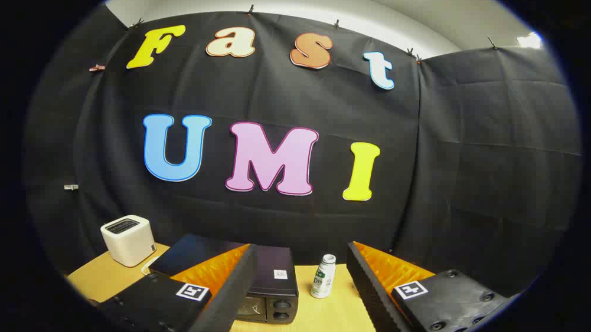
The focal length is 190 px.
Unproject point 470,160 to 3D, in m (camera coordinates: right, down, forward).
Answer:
(0.815, -0.030, 0.624)

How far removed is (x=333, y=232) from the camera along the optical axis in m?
0.825

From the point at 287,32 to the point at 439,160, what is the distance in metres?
1.061

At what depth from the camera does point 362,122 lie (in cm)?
82.3

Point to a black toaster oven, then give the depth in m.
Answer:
(270, 286), 0.317 m

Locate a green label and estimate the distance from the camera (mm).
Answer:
[322, 275], 463 mm

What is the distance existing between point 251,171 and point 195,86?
19.47 inches

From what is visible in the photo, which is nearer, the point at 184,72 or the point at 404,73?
the point at 184,72

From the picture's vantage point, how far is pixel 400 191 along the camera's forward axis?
2.889 ft

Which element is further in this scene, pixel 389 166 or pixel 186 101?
pixel 389 166

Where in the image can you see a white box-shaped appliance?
(128,240)

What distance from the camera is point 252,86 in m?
0.733

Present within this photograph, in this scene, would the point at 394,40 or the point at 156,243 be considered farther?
the point at 394,40

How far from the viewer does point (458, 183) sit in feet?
2.210

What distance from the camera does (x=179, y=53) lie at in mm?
651

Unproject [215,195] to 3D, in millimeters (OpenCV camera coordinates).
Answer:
(-325, 136, 727)

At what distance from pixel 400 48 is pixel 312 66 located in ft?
2.182

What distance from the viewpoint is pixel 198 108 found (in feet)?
2.283

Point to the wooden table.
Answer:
(300, 328)

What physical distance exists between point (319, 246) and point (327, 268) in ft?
1.218

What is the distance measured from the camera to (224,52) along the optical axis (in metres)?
0.701
